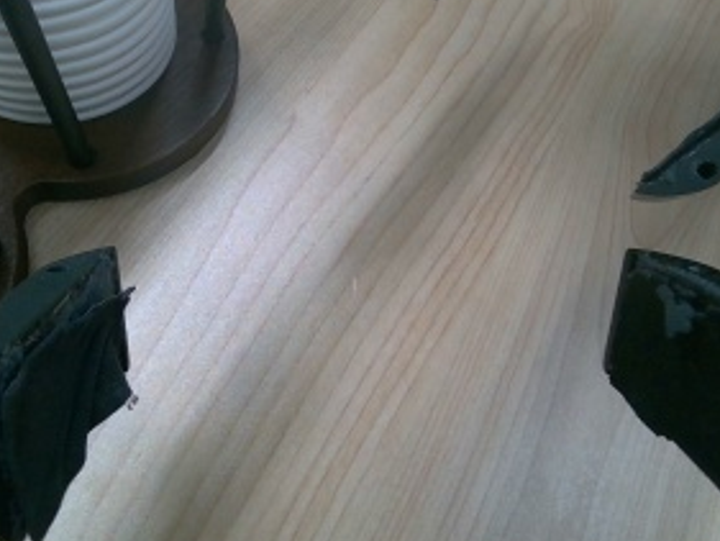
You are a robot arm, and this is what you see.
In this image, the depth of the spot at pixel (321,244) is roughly 17.7 cm.
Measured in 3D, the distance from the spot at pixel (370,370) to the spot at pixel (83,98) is 11.5 cm.
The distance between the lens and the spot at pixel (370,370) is 16.3 cm.
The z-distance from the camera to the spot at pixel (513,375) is 17.4 cm.
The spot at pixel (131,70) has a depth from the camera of 15.9 cm.
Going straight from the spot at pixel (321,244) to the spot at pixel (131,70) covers 7.7 cm.
